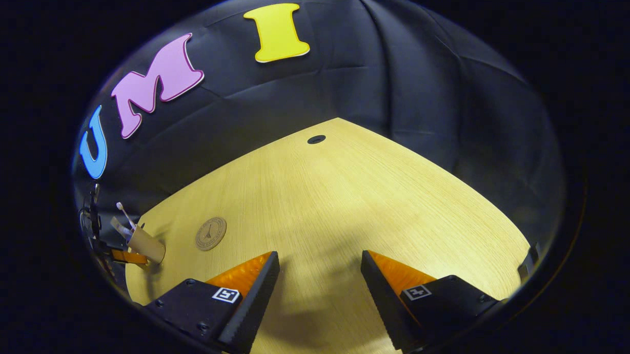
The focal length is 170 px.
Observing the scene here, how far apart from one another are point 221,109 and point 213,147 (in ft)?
0.504

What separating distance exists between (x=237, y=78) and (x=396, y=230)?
0.546m

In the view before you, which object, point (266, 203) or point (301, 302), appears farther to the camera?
point (266, 203)

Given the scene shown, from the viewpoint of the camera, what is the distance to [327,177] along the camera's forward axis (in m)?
0.303

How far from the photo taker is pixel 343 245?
180 mm

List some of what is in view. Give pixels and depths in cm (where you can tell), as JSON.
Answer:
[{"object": "cup", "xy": [146, 245]}, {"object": "coaster", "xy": [211, 233], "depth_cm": 26.0}, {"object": "toothbrush", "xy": [121, 207]}]

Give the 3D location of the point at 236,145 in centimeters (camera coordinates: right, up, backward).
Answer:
(-26.9, 12.6, -50.8)

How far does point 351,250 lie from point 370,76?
59.3cm

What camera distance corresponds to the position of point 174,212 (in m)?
0.377

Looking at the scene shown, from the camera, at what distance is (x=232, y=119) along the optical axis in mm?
440

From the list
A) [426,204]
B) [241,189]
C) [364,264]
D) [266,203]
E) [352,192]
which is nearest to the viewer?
[364,264]

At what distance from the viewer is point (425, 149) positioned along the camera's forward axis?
459 mm

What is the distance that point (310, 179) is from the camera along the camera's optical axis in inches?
12.31

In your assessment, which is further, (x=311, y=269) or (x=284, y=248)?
(x=284, y=248)

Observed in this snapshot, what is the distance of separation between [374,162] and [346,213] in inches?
5.33

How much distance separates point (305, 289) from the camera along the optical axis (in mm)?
142

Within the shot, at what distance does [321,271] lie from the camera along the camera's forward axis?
15.8 cm

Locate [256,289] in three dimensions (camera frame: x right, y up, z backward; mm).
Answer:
(-38, -82, -78)
